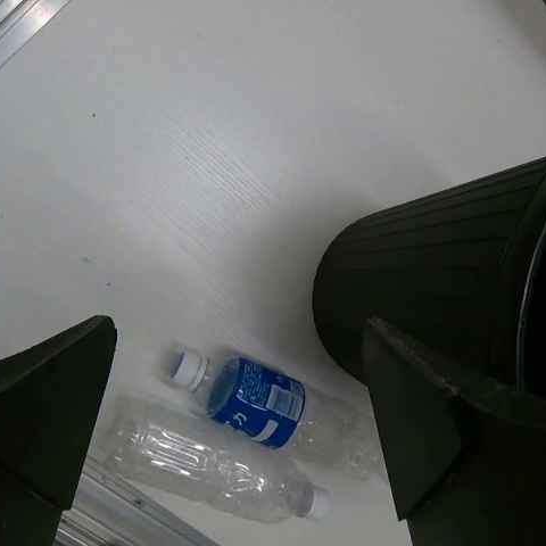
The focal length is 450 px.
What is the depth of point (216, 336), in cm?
42.4
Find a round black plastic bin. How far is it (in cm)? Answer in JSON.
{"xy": [496, 270], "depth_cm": 20.6}
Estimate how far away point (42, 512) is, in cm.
10.2
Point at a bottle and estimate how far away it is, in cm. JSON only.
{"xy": [163, 448], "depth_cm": 36.3}
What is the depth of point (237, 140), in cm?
42.5
